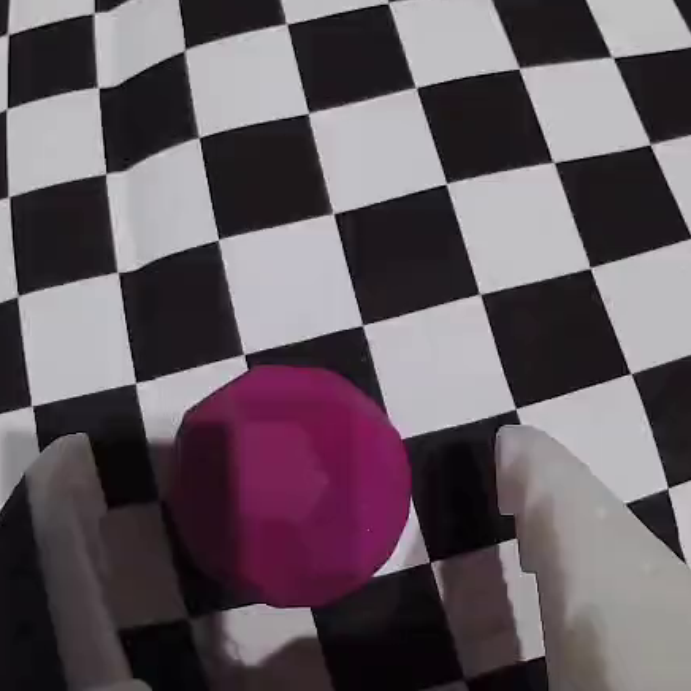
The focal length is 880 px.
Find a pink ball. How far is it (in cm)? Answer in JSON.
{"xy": [289, 496], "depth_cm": 10.3}
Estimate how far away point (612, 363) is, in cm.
14.1
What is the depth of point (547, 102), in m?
0.157
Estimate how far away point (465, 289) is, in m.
0.145
